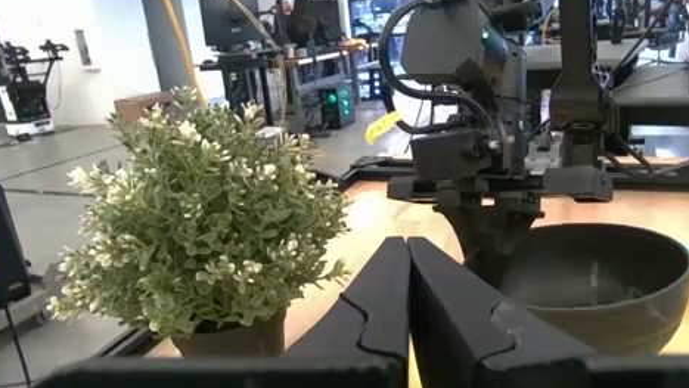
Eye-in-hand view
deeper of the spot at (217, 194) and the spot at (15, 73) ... spot at (15, 73)
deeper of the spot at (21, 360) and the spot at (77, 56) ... spot at (77, 56)
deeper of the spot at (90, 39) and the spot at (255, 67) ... spot at (90, 39)
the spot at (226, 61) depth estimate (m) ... 4.28
